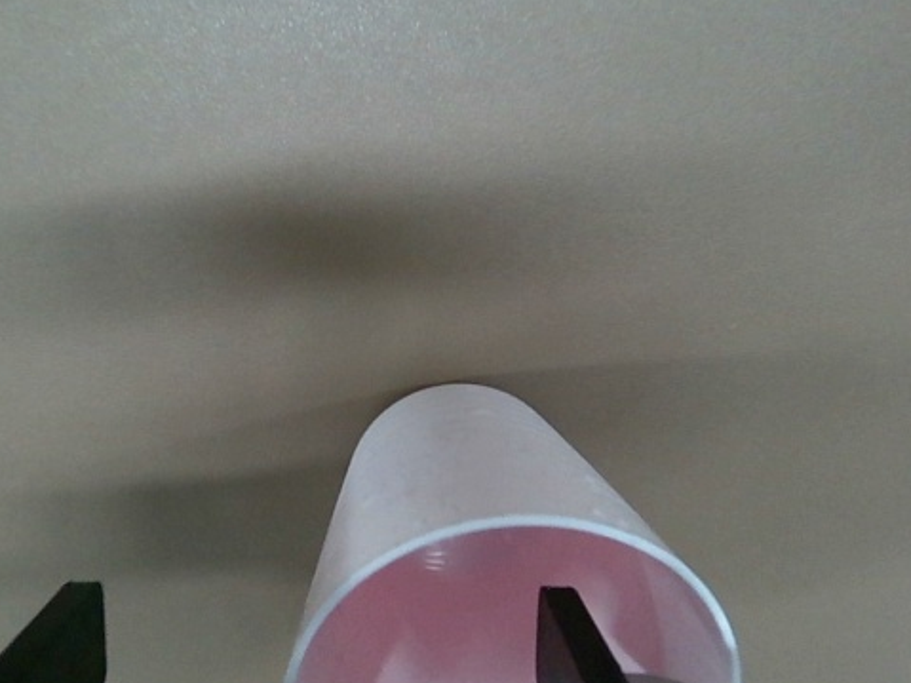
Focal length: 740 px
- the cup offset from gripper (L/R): right 0.026 m
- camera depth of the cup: 0.121 m
